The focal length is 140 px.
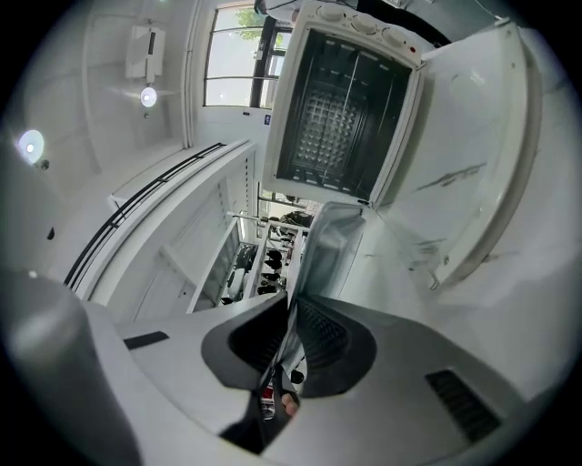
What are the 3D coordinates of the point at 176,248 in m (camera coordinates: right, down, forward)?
(-2.073, 0.361, 1.996)

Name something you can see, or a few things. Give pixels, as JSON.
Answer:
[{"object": "wire rack", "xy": [333, 127]}]

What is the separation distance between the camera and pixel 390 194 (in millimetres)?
267

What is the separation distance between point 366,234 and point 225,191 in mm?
3552

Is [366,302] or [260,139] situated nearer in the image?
[366,302]

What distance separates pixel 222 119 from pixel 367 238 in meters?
5.221

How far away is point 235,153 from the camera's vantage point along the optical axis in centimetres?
304.1

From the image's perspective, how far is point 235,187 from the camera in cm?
407.1

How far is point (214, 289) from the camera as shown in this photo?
4.601 feet

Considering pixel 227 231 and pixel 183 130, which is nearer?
pixel 227 231

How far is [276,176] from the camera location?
0.921ft

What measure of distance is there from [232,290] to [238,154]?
313.6cm

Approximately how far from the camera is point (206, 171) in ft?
7.313

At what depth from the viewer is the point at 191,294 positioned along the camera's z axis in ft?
8.325

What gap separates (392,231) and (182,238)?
2.946 m

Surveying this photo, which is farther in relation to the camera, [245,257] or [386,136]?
[245,257]

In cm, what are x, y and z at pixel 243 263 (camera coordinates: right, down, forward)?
(-57.2, 39.2, 147.1)

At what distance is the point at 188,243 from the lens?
2344mm
